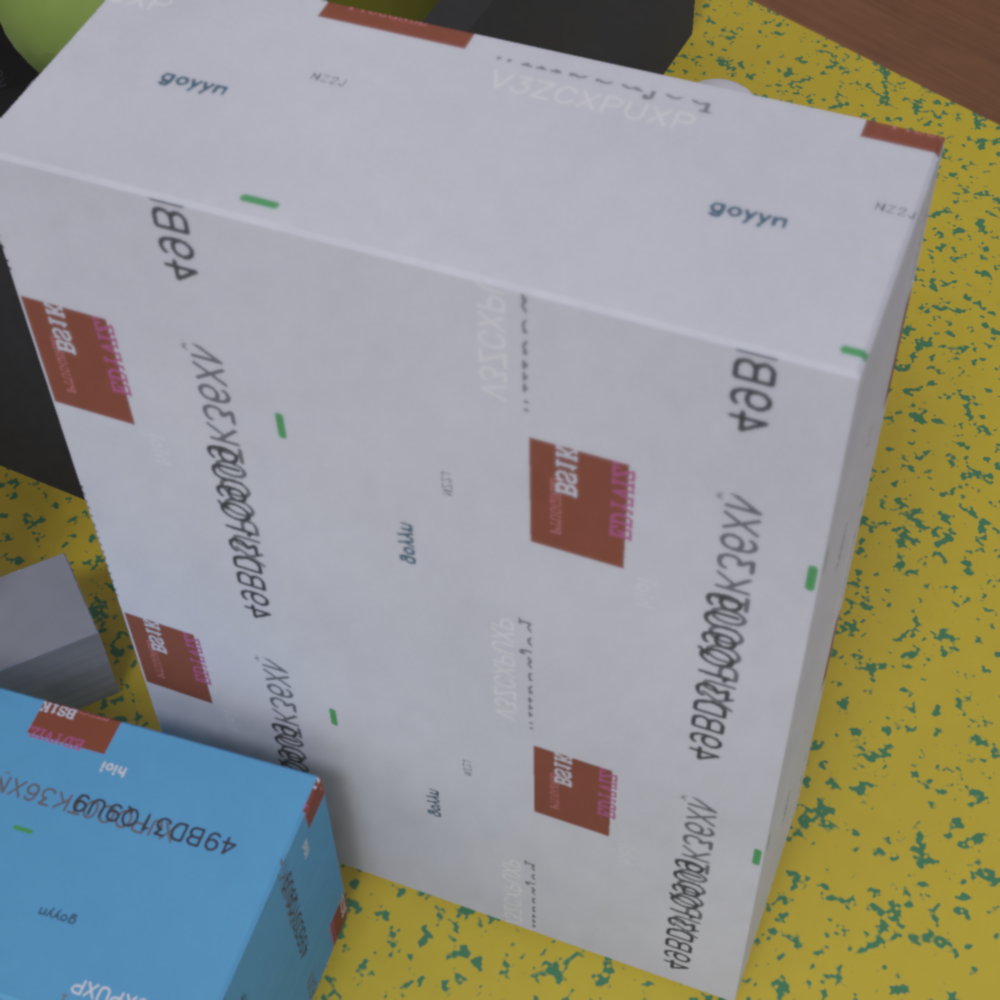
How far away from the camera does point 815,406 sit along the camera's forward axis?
0.263m

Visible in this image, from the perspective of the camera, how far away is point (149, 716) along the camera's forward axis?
487 millimetres

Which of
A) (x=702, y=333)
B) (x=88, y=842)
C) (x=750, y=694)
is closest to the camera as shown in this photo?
(x=702, y=333)

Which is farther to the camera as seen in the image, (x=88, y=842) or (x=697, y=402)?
(x=88, y=842)

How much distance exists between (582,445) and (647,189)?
43 mm

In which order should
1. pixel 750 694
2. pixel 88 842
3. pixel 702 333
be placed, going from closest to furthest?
1. pixel 702 333
2. pixel 750 694
3. pixel 88 842

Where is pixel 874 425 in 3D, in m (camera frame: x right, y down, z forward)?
(0.070, -0.014, 0.322)

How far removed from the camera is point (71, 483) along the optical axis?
1.750 ft

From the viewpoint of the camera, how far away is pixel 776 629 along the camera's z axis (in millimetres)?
308

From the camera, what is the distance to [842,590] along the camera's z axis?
378 millimetres

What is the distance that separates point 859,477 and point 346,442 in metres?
0.095

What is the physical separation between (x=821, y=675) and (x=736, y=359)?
15.0 cm

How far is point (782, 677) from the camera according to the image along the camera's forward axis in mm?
318

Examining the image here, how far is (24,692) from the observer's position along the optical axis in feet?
1.549

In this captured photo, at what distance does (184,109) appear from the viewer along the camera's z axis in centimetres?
29.7

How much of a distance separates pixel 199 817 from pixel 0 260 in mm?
167

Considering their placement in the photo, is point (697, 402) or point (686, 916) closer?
point (697, 402)

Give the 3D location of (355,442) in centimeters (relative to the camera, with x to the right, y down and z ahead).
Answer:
(-2.6, -1.0, 31.4)

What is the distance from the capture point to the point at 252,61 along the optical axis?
0.306 metres

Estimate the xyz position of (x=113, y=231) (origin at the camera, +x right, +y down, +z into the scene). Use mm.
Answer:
(-66, -46, 294)

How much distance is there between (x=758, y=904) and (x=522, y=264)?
0.654ft

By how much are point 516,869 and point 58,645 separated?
0.461 ft

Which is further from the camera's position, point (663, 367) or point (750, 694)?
point (750, 694)
